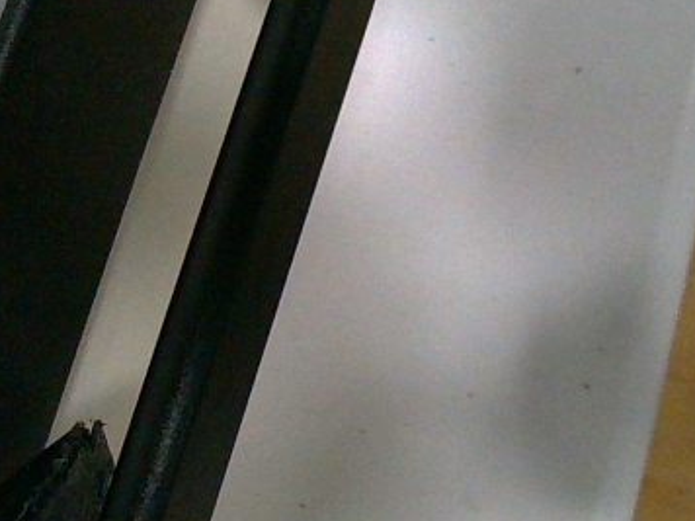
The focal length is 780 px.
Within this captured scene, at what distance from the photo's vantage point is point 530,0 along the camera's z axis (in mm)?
251

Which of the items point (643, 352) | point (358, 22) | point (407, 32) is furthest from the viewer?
point (407, 32)

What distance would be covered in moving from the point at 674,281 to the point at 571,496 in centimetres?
6.8

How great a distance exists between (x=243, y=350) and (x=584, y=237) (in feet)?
0.523

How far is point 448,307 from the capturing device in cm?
23.9

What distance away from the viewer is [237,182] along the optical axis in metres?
0.090

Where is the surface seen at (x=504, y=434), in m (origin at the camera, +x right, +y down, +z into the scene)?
(0.046, 0.051, 0.226)

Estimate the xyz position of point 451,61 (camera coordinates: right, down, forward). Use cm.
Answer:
(3.4, -6.5, 25.6)

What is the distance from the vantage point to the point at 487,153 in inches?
9.66

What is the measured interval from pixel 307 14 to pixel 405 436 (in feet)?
0.547

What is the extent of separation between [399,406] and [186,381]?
0.519ft

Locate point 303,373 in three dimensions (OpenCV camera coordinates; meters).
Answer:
(-0.014, 0.037, 0.252)

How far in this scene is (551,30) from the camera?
0.810ft

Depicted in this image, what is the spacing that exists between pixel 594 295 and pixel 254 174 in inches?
6.28

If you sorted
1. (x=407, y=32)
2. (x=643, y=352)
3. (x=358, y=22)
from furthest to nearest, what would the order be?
(x=407, y=32) > (x=643, y=352) > (x=358, y=22)

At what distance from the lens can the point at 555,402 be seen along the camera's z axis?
0.732ft

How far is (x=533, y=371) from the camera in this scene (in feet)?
0.744

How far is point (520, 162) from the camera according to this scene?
0.241 meters

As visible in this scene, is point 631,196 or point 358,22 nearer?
point 358,22

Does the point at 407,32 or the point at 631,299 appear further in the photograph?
the point at 407,32

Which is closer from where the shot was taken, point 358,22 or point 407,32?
point 358,22

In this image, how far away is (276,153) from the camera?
9.1 cm
